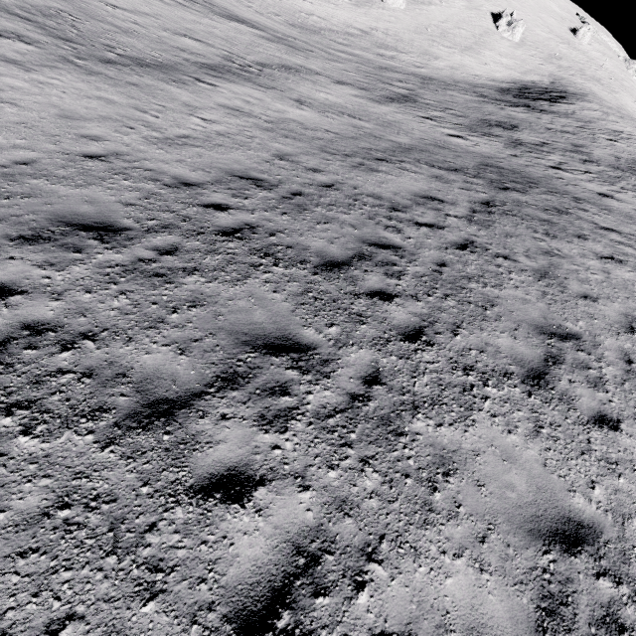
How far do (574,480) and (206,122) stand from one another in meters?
12.9

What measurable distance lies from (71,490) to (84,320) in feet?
7.19

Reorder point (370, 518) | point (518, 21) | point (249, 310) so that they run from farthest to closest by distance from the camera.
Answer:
point (518, 21)
point (249, 310)
point (370, 518)

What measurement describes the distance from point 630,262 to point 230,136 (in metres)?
13.4

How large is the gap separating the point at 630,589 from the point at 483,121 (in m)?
27.2

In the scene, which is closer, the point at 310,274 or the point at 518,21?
the point at 310,274

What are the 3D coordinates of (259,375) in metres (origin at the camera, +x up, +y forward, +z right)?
(-0.76, 4.21, -0.77)

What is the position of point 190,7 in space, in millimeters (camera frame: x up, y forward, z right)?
(22644, 23188, -9311)

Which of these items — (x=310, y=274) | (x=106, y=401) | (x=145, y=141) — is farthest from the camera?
(x=145, y=141)

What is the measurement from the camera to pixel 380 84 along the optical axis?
24.3 m

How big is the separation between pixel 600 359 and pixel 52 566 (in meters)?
8.60

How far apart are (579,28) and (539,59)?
98.8ft

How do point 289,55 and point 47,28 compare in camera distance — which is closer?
point 47,28

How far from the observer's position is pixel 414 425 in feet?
13.7

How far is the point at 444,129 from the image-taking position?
60.6 feet

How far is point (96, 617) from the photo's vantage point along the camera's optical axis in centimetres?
239

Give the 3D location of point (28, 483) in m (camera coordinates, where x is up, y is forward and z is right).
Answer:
(-1.49, 2.87, -2.62)

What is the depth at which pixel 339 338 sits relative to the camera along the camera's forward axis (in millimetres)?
5004

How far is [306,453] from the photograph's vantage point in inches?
142

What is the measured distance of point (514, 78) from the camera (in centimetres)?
4988

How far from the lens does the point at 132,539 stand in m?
2.76

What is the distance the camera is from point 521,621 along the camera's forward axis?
2975 mm

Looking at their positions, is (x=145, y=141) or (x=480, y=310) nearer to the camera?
(x=480, y=310)
